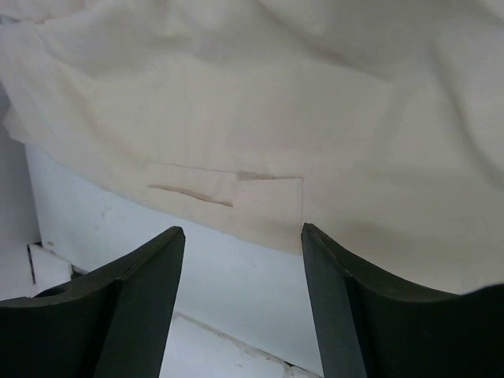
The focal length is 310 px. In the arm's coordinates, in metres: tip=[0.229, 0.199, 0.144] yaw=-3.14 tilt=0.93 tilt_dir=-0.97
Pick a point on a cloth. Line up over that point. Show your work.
Cloth: at (249, 118)
Spot straight below the gripper: (340, 195)
Offset right in the picture: about -0.087 m
Offset up in the picture: about 0.063 m
Picture right, in the arm's axes = (cos(yaw), sin(yaw)) = (cos(-3.14), sin(-3.14)) = (-1.000, -0.002)
Picture up, in the arm's axes = (-sin(yaw), cos(yaw)) = (0.002, -1.000)
Move = offset right * picture right + offset up * picture up = -0.087 * (-1.000, -0.002) + 0.063 * (0.002, -1.000) = (0.087, -0.063) m
Target = tip + move = (0.229, 0.199) + (0.087, -0.063) = (0.316, 0.136) m
Distance to move = sqrt(0.087^2 + (-0.063)^2) = 0.107 m
Already lined up (within 0.02 m)? 0.107 >= 0.02, so no
